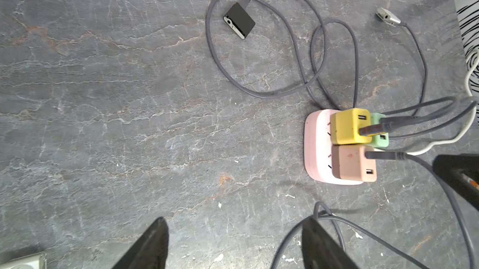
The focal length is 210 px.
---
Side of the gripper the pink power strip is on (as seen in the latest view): right
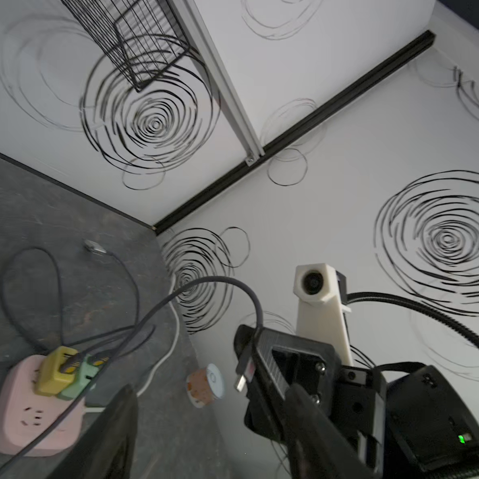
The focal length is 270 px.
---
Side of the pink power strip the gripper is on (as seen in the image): right
